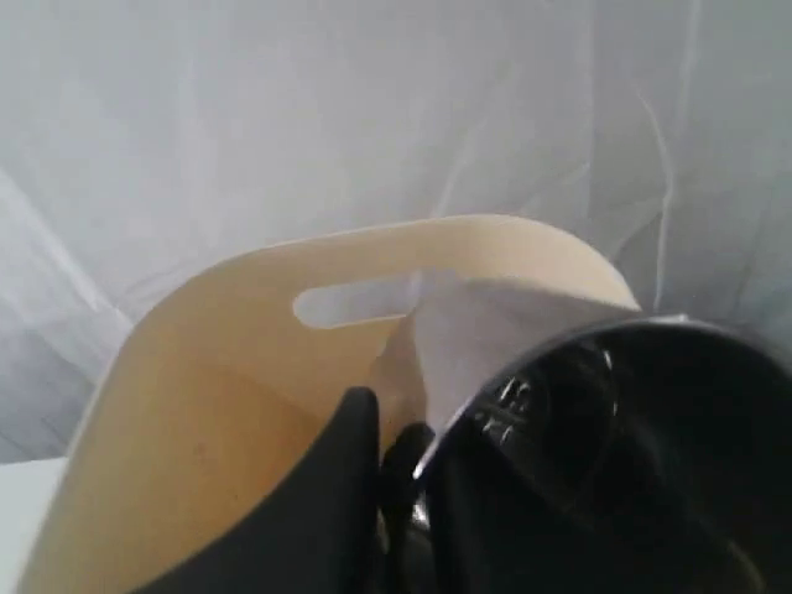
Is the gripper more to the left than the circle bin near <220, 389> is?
no
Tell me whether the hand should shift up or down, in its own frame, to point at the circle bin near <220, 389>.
down
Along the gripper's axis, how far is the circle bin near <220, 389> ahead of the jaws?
13.2 centimetres
